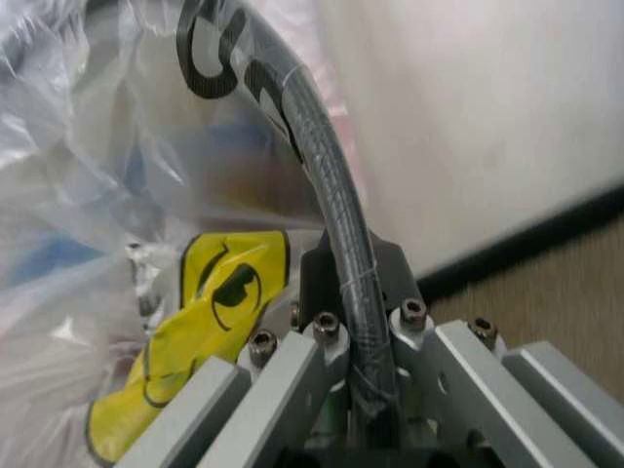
I want to know how far point (498, 135) is from the camera. Approx. 39.4 cm
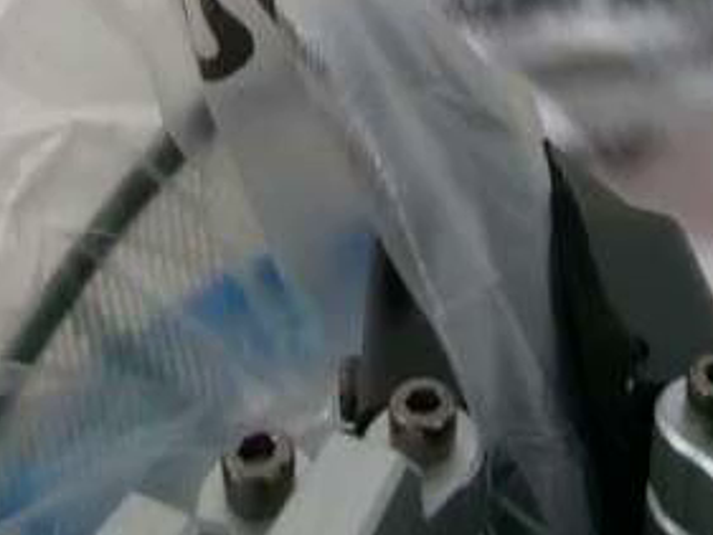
I want to know how far point (653, 150) is from the camera. Approx. 37.7 cm
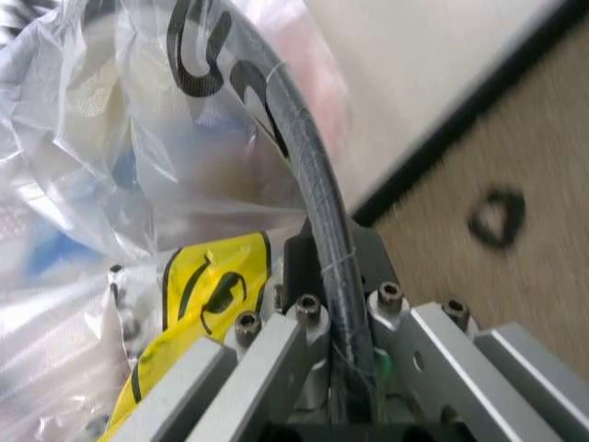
I want to know how far point (515, 172) is from the camera. Approx. 37.1 cm
